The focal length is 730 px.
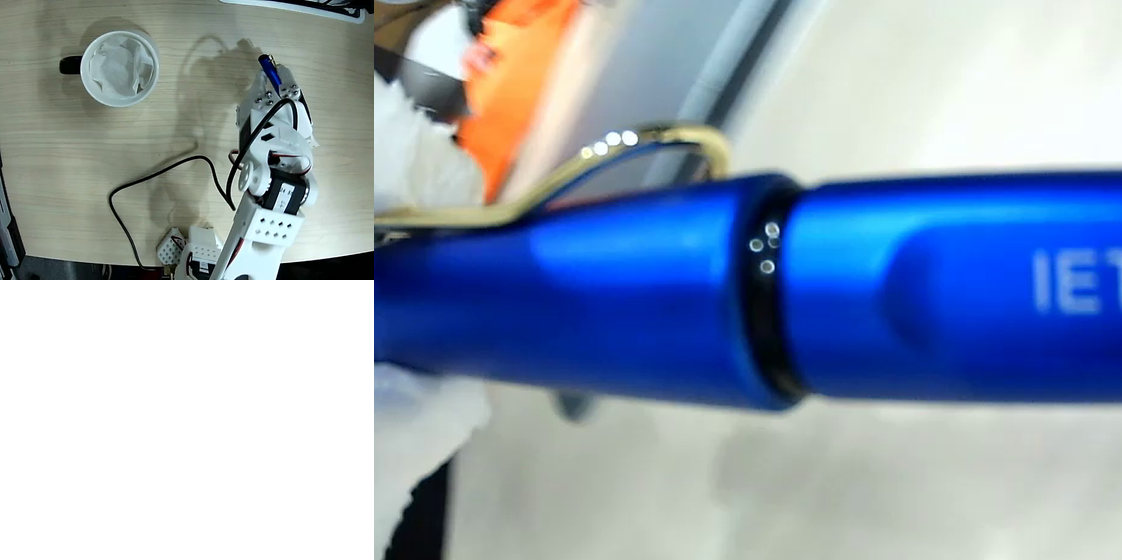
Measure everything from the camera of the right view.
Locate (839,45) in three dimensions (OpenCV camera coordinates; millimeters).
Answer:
(18, -48, 140)

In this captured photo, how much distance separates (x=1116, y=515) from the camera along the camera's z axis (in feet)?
0.219

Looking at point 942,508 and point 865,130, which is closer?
point 942,508

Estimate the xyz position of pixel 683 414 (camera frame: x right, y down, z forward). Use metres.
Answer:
(-0.013, 0.027, 0.143)

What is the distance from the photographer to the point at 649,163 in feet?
0.600

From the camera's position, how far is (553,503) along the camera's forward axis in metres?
0.182

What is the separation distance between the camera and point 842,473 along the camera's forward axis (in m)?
0.103

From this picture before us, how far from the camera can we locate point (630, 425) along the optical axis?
15.8 centimetres

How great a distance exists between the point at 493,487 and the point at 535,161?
145 mm

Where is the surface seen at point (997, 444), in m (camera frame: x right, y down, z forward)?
(0.031, 0.021, 0.084)

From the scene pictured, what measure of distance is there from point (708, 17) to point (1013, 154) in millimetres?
121

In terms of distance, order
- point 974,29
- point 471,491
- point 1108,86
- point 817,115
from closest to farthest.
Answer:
point 1108,86 → point 974,29 → point 817,115 → point 471,491

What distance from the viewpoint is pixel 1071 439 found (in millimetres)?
76

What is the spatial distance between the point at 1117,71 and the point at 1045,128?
0.015m

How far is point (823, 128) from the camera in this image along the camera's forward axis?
13.5 centimetres

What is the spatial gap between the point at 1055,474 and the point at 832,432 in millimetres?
40

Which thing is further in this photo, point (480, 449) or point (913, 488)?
point (480, 449)

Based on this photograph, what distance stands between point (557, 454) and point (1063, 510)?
5.76 inches

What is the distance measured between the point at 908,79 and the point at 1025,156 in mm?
33

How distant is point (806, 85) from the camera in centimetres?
14.5

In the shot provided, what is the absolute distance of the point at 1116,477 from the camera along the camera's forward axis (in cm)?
6.9

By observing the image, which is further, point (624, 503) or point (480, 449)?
point (480, 449)

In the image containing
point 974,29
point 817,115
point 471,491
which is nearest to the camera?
point 974,29
